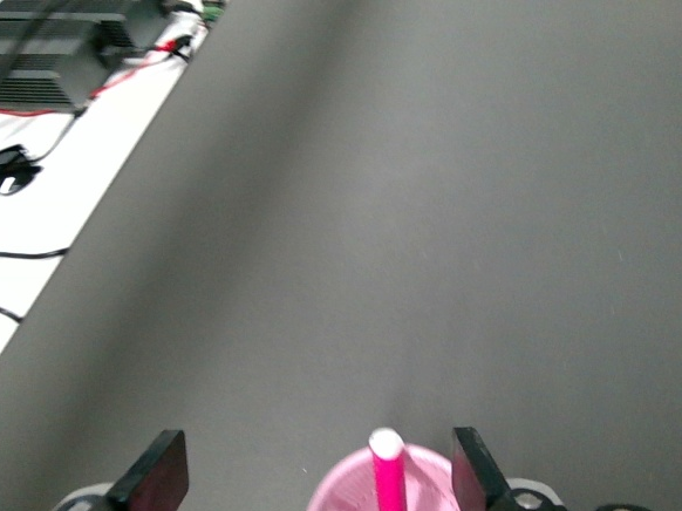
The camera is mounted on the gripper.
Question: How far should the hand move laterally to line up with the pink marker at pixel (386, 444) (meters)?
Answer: Right 0.028m.

